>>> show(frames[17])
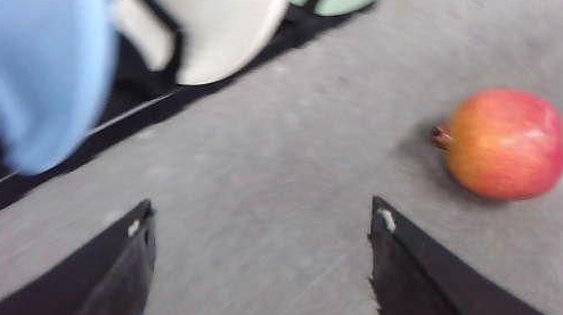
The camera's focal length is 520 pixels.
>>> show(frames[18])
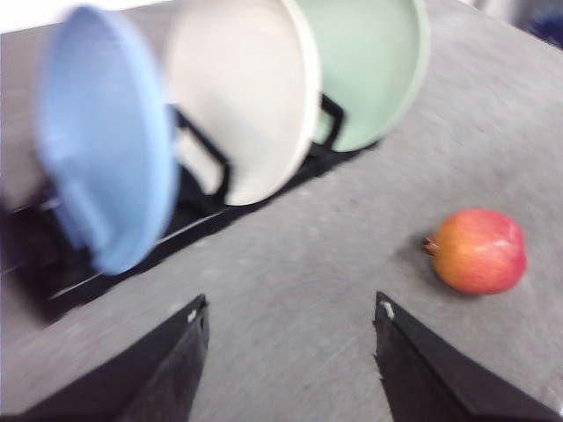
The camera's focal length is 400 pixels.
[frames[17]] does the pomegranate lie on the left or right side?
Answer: right
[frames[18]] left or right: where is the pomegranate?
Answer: right
